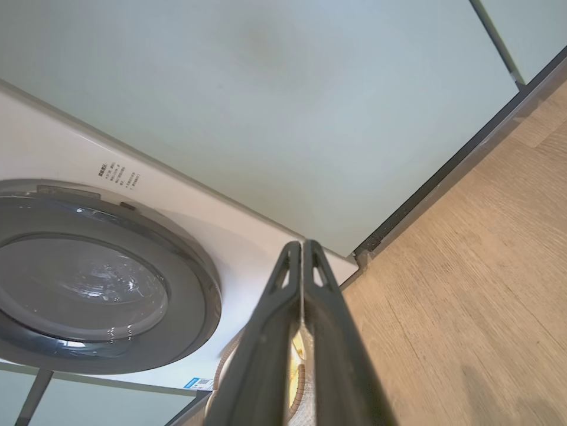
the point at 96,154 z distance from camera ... 37.9 cm.
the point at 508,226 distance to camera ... 43.7 cm.
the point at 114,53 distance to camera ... 32.0 cm.
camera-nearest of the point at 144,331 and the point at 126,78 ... The point at 126,78.
